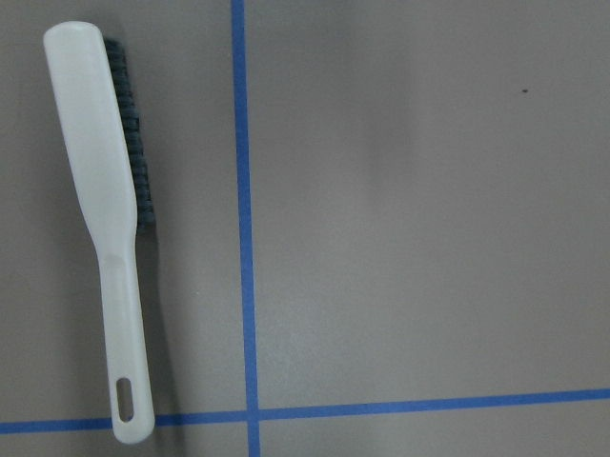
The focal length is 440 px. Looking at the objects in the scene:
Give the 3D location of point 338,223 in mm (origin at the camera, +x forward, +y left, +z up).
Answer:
(362, -27, 3)

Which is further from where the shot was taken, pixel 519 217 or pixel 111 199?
pixel 519 217

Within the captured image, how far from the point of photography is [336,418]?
381 millimetres

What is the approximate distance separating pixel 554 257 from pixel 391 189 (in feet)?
0.503

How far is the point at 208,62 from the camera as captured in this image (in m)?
0.343

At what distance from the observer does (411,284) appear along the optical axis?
371 millimetres

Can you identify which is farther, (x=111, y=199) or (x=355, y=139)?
(x=355, y=139)

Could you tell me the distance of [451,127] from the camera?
359 millimetres

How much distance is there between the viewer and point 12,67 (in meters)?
0.336

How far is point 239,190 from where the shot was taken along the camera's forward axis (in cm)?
35.5

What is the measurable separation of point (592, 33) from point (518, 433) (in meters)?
0.347

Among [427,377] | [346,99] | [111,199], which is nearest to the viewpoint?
[111,199]

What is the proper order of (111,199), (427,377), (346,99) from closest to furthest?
(111,199) → (346,99) → (427,377)

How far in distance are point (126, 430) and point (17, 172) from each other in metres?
0.214

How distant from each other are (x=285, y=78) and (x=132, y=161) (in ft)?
0.445

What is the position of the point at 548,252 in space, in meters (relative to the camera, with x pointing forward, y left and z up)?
(0.375, -0.206, -0.022)

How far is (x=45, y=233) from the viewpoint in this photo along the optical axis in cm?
35.0

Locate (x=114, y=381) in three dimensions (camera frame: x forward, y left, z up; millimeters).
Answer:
(291, 126, -102)

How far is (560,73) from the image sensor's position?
0.359m

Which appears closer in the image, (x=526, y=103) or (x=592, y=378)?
(x=526, y=103)

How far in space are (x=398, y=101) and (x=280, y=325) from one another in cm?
20.7

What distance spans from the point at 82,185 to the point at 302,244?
0.549 ft

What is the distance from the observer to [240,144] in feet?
1.152
